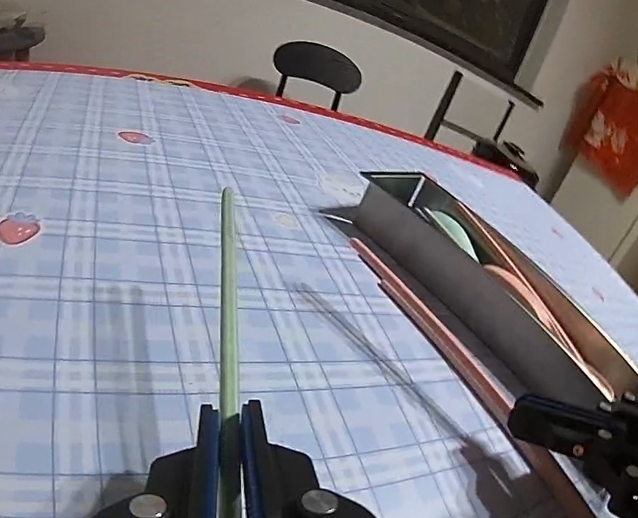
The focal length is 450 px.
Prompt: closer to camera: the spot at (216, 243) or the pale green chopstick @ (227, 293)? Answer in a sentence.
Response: The pale green chopstick @ (227, 293) is in front.

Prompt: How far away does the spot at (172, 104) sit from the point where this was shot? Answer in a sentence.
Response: The spot at (172, 104) sits about 43 centimeters away.

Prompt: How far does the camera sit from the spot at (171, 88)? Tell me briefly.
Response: Depth: 48 centimeters.

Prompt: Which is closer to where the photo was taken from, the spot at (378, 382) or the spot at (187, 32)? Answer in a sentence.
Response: The spot at (378, 382) is closer to the camera.

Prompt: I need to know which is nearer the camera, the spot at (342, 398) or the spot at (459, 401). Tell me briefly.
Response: Closer: the spot at (342, 398)

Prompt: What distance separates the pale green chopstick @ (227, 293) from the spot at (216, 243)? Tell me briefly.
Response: About 11 centimeters.

